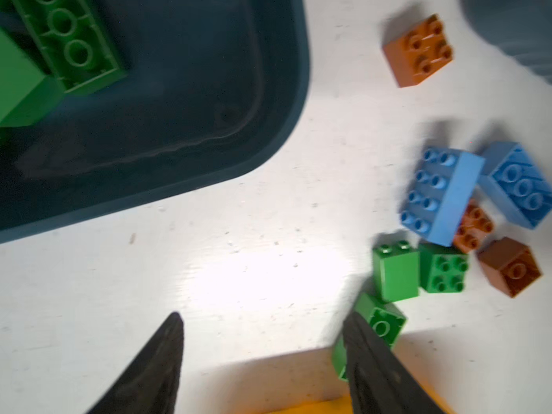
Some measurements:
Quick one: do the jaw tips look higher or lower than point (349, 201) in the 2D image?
Lower.
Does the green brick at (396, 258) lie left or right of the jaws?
Right.
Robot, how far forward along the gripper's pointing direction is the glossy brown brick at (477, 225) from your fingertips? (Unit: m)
Approx. 0.104 metres.
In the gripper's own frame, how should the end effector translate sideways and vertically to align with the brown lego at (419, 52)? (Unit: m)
Right 0.107 metres / up 0.076 metres.
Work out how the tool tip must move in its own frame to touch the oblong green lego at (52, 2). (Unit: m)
Left 0.109 metres / up 0.100 metres / forward 0.103 metres.
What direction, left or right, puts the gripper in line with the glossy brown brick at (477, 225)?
Right.
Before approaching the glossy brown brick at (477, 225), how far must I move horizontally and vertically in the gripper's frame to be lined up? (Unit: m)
Right 0.169 metres / down 0.039 metres.
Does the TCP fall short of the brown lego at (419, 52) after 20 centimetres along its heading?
No.
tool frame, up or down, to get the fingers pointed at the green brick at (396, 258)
Down.
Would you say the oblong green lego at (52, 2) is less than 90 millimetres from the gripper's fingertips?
No.
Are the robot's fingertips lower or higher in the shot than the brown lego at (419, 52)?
Lower.
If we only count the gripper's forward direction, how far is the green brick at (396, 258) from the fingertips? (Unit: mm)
Approx. 95 millimetres.
